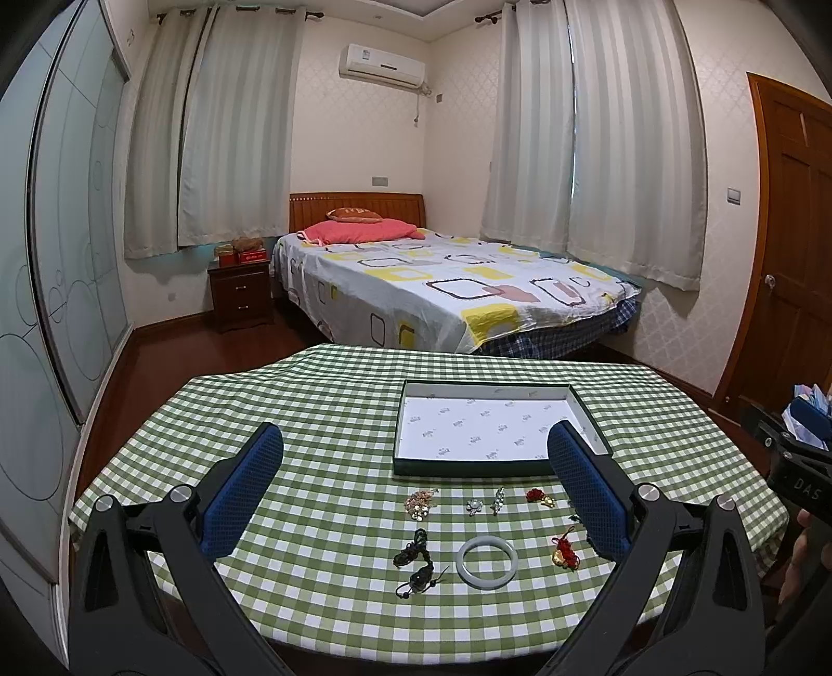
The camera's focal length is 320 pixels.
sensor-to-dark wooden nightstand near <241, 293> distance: 79.8 in
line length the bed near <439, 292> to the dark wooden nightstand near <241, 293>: 65.7 in
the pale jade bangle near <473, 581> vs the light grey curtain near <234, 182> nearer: the pale jade bangle
